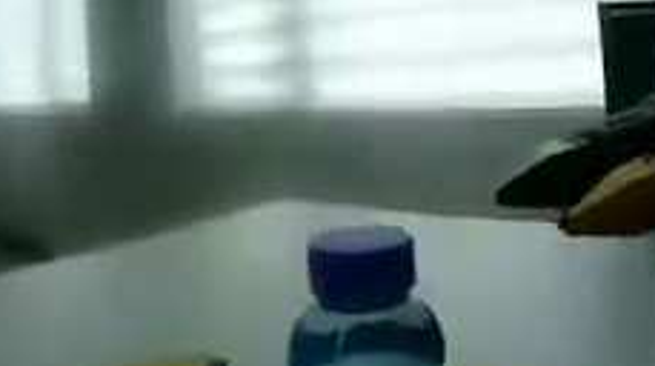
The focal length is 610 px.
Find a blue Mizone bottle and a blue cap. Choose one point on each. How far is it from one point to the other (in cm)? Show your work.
Blue Mizone bottle: at (370, 341), depth ~ 20.2 cm
Blue cap: at (364, 264), depth ~ 20.7 cm
Difference across the image ~ 2.8 cm
Depth difference = 20.7 - 20.2 = 0.5 cm
Straight-line distance = sqrt(difference across the image**2 + depth difference**2) = sqrt(2.8**2 + 0.5**2) = 2.8 cm
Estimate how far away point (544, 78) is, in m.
1.459
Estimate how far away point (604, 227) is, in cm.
22.7
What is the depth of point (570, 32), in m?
1.407
